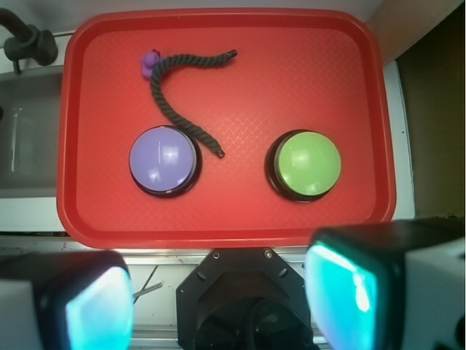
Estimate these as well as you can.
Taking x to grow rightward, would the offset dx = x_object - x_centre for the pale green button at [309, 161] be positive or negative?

positive

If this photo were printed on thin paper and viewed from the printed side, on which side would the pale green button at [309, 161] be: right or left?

right

